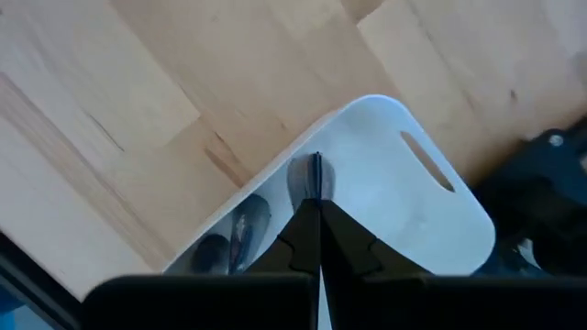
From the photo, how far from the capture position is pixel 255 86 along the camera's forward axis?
0.238m

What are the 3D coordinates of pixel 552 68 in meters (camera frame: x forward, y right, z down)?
(0.259, 0.228, -0.084)

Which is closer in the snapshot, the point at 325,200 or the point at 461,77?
the point at 325,200

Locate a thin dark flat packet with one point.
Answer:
(316,173)

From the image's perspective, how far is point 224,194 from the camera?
251mm

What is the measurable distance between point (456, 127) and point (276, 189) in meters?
0.166

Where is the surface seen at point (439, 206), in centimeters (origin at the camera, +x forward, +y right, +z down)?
(23.4, 11.6, 3.4)

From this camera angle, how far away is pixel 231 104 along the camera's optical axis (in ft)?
0.783

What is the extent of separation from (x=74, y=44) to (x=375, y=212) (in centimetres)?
27.4

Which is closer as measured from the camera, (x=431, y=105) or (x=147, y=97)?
(x=147, y=97)

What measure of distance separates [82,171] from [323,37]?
8.71 inches

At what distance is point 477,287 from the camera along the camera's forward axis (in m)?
0.034

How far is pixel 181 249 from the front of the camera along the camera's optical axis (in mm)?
253

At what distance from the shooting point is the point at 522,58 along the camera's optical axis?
0.254 meters

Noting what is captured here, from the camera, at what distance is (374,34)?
239 mm

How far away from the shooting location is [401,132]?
196 millimetres

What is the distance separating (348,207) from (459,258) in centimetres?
9.4

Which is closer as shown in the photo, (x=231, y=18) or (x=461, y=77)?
(x=231, y=18)
